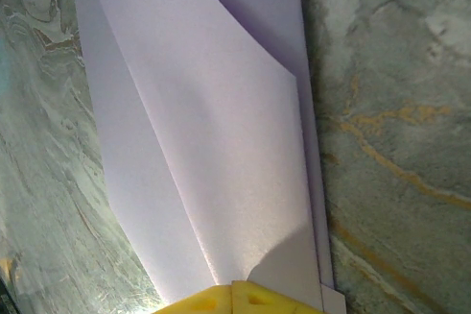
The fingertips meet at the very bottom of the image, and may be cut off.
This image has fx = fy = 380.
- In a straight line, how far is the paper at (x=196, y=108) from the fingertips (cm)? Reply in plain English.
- I'd put it at 4.9 centimeters.
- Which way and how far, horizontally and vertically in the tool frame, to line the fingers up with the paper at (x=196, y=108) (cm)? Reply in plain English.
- Move the gripper 0.9 centimeters to the left and 4.5 centimeters up.
